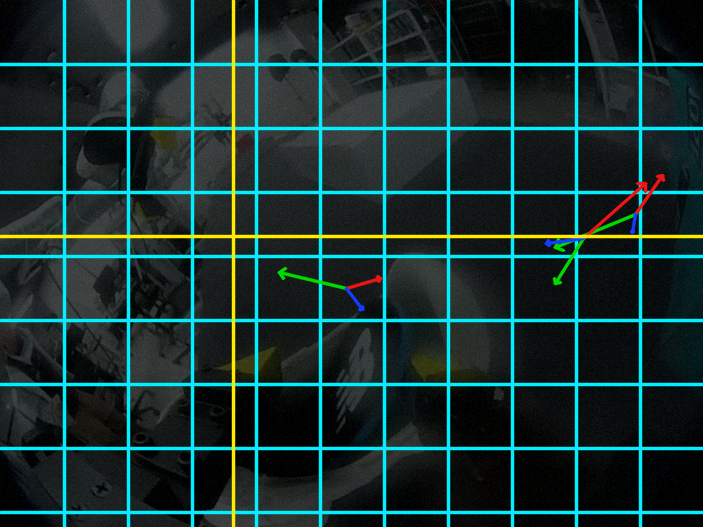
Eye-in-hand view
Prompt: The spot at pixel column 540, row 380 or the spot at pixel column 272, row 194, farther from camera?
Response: The spot at pixel column 272, row 194

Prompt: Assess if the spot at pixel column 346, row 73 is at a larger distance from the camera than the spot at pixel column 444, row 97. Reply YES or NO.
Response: YES

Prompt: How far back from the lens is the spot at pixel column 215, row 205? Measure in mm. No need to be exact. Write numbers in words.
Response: One thousand one hundred seventy-four millimetres

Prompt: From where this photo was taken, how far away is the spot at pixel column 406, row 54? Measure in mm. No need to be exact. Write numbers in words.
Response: Two thousand five hundred seventy-three millimetres

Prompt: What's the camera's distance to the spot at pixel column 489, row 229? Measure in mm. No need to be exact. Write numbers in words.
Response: Two hundred thirty-five millimetres

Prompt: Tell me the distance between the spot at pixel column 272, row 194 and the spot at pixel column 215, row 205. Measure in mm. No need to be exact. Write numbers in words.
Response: Six hundred eighty-five millimetres

